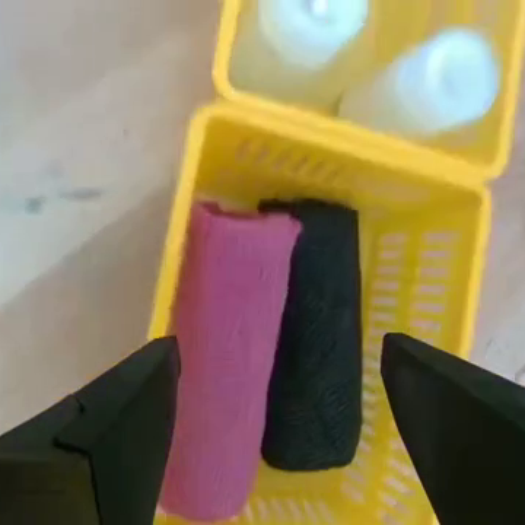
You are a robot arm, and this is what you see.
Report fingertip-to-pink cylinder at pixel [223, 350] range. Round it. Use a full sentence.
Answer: The gap from the gripper tips to the pink cylinder at pixel [223, 350] is around 0.03 meters.
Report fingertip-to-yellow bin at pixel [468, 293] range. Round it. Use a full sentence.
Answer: The gap from the gripper tips to the yellow bin at pixel [468, 293] is around 0.09 meters.
